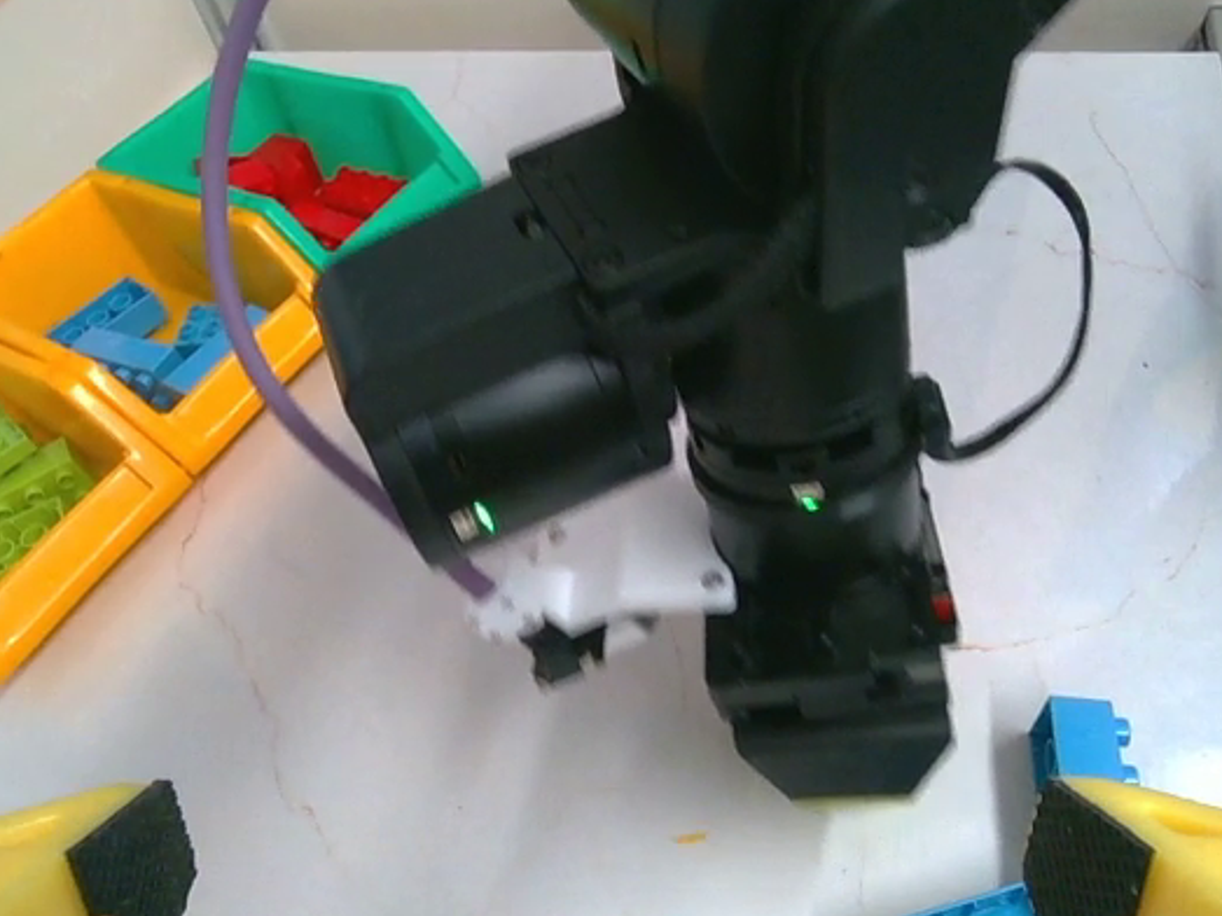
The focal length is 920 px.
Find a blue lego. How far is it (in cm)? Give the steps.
Pixel: (1080, 734)
Endpoints: (1031, 745), (1128, 736)
Apparent span = √((1128 - 1031)² + (745 - 736)²) = 97 px
Actual span ≈ 3.1 cm
Depth = focal length · actual span / apparent span = 920 · 3.1 / 97 = 29.4 cm
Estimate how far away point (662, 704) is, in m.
0.35
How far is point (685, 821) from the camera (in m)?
0.33
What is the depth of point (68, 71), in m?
0.65
